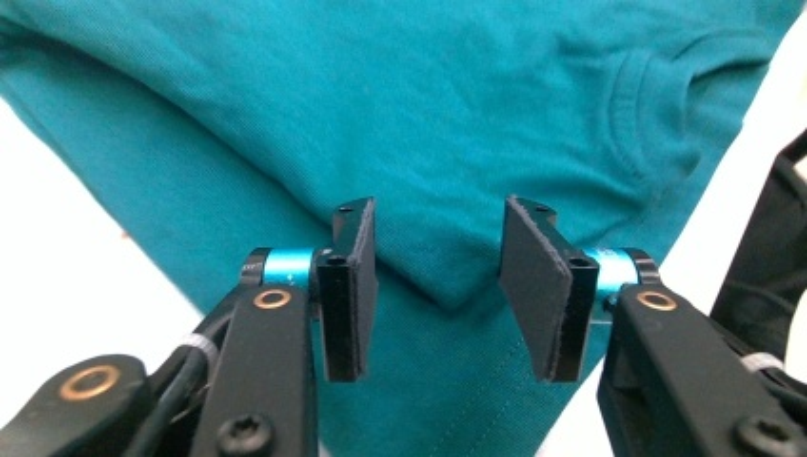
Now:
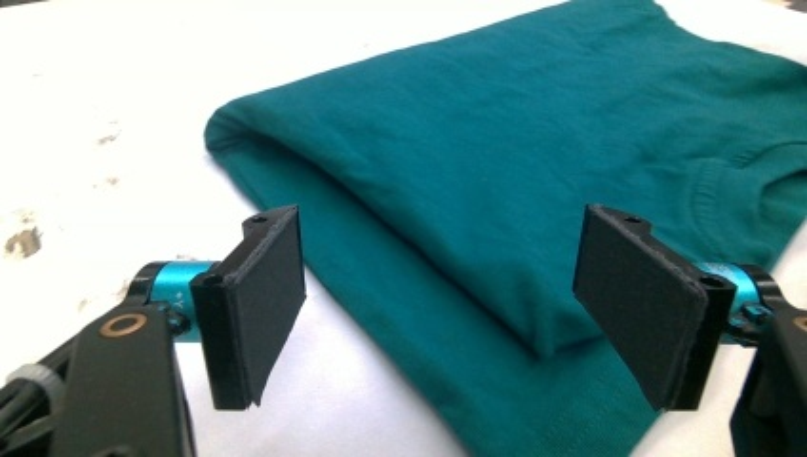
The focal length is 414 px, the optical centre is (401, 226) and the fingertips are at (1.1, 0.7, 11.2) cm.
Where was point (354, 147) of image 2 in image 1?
[187, 52]
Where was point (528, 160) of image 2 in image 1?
[425, 61]
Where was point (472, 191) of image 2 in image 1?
[351, 105]
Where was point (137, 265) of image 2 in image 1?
out of view
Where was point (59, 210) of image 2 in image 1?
out of view
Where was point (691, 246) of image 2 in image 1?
[604, 168]
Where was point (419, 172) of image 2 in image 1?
[281, 82]
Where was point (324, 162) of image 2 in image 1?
[146, 76]
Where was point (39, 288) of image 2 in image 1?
out of view
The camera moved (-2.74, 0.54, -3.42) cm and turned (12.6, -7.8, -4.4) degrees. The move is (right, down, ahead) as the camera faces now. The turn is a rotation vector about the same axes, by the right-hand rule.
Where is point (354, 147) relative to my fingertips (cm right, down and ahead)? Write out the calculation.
In image 1: (187, 52)
Lens distortion: small
Corrected for the turn = (187, 52) rotated by (-12.6, 7.8, 4.4) degrees = (274, 146)
Shift in x = 274 - 354 = -80 px
Pixels from centre = 274 - 401 = -127 px
Depth = (focal length * move right - pixels from centre * move ahead) / shift = (414 * (-2.74) - (-127) * (-3.42)) / (-80) = (-1134.36 - 434.34) / (-80) = -1568.7 / (-80) = 19.6 cm
Right of the camera = (x - centre x) * depth / focal length = (354 - 401) * 19.6 / 414 = -2.2 cm
Down from the camera = (y - centre y) * depth / focal length = (147 - 226) * 19.6 / 414 = -3.7 cm
Offset = (right, down, depth) - fingertips = (-2.2, -3.7, 19.6) - (1.1, 0.7, 11.2) = (-3.3, -4.4, 8.4) cm
Between the fingers? no
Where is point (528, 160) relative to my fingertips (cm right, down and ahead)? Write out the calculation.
In image 1: (425, 61)
Lens distortion: small
Corrected for the turn = (425, 61) rotated by (-12.6, 7.8, 4.4) degrees = (488, 162)
Shift in x = 488 - 528 = -40 px
Pixels from centre = 488 - 401 = 87 px
Depth = (focal length * move right - pixels from centre * move ahead) / shift = (414 * (-2.74) - 87 * (-3.42)) / (-40) = (-1134.36 - (-297.54)) / (-40) = -836.82 / (-40) = 20.9 cm
Right of the camera = (x - centre x) * depth / focal length = (528 - 401) * 20.9 / 414 = 6.4 cm
Down from the camera = (y - centre y) * depth / focal length = (160 - 226) * 20.9 / 414 = -3.3 cm
Offset = (right, down, depth) - fingertips = (6.4, -3.3, 20.9) - (1.1, 0.7, 11.2) = (5.3, -4.0, 9.7) cm
Between the fingers? no
